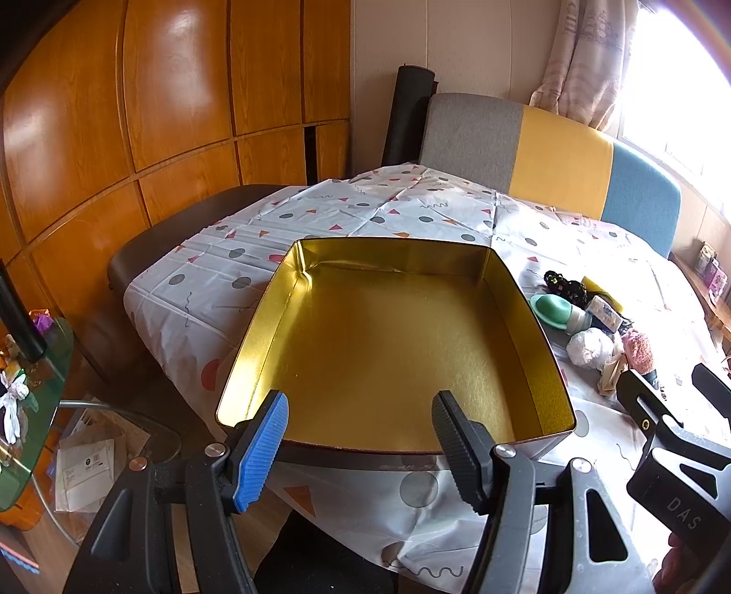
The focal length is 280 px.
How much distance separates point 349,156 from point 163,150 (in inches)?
41.07

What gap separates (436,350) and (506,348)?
0.276ft

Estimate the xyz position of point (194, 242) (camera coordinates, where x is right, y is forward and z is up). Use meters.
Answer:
(-0.344, 0.497, 0.160)

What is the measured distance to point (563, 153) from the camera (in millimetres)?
672

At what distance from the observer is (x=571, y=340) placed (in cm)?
26.0

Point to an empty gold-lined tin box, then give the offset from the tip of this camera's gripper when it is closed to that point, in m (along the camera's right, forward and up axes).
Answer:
(544, 347), offset (0.174, 0.091, 0.008)

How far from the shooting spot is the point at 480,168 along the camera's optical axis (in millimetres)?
873

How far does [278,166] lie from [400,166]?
1.673ft

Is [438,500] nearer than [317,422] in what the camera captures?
Yes

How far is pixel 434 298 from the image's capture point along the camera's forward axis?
0.349m

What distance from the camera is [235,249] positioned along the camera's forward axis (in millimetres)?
463

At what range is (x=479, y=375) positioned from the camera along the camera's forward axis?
260 millimetres

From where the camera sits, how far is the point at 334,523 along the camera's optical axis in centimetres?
17.8

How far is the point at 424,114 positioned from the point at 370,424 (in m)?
1.246

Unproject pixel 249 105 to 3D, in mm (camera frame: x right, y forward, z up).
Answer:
(-400, 743, 776)

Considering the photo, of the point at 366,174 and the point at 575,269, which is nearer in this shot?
the point at 575,269

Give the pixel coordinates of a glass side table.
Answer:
(28, 411)

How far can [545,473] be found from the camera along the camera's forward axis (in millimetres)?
64

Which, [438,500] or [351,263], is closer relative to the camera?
[438,500]
